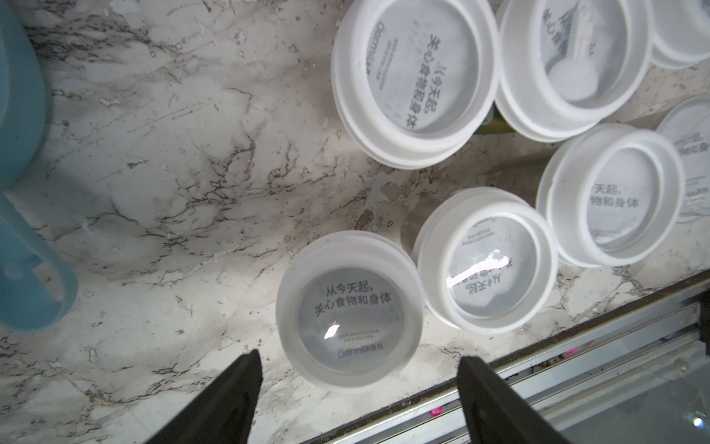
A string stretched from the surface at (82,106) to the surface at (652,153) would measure 30.3 centimeters.
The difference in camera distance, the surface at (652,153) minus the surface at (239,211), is -5.1 centimeters.
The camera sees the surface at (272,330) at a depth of 18.7 centimeters.
